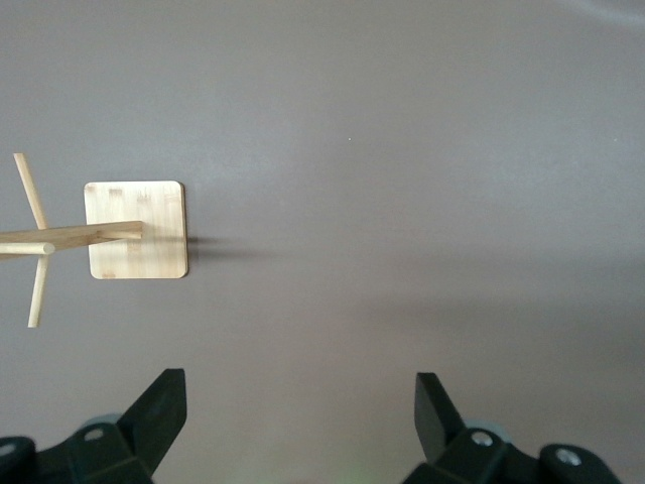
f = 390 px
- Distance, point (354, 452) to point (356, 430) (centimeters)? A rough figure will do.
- 4 centimetres
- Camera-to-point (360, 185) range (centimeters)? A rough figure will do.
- 64 centimetres
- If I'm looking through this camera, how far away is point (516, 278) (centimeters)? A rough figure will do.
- 66 centimetres
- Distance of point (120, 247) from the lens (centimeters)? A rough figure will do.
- 64 centimetres
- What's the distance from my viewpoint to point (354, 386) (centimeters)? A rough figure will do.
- 67 centimetres
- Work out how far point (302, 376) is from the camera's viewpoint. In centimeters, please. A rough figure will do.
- 67 centimetres
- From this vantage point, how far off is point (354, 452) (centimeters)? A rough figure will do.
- 69 centimetres
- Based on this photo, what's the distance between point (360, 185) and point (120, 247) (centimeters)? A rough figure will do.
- 41 centimetres
